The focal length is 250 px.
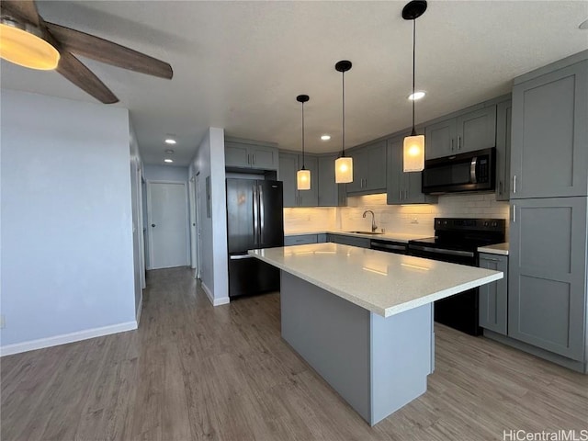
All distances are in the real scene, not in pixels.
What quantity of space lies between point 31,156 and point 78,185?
1.41 ft

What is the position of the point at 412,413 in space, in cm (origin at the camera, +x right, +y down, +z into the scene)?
(76, 124, 160)

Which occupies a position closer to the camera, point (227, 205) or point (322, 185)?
point (227, 205)

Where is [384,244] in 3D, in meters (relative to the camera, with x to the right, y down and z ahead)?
(1.31, 0.35, 3.64)

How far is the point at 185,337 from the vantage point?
2637mm

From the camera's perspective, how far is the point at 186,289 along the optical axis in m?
4.28

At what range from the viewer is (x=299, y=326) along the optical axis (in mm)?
2271

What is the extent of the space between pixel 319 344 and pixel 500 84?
114 inches

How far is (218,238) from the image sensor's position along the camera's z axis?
3.58 metres

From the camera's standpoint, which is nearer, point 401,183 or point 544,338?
point 544,338

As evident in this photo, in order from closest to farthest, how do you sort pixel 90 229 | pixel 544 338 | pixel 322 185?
1. pixel 544 338
2. pixel 90 229
3. pixel 322 185

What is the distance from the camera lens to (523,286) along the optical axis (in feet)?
7.43

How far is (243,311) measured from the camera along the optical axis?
3.30m

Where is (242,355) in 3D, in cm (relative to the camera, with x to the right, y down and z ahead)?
(-48, 123, 230)

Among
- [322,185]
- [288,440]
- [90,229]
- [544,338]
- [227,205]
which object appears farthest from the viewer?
[322,185]

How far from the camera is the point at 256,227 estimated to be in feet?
12.8

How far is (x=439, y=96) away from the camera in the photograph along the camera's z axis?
2605mm

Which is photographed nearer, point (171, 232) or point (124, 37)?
point (124, 37)

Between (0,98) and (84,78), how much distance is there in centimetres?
169

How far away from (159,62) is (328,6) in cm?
100

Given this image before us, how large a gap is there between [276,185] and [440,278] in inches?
117

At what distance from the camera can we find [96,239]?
2662mm

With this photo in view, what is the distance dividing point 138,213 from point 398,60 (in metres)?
3.74
